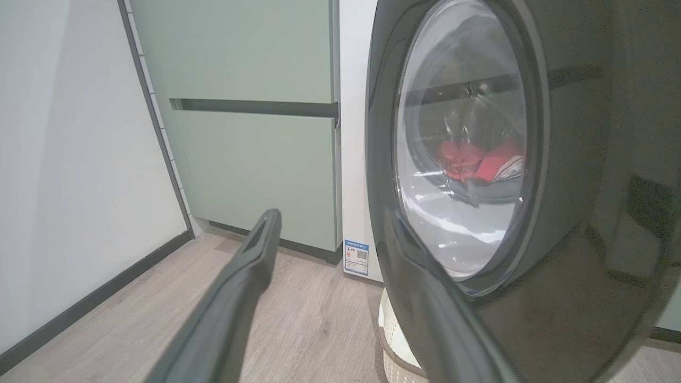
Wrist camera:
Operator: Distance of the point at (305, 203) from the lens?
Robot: 74 cm.
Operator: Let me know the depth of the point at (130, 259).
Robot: 83 cm.
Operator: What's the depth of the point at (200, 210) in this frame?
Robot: 96 cm.
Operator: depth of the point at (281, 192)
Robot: 76 cm.
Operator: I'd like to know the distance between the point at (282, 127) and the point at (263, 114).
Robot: 6 cm.
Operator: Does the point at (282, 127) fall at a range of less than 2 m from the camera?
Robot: Yes.
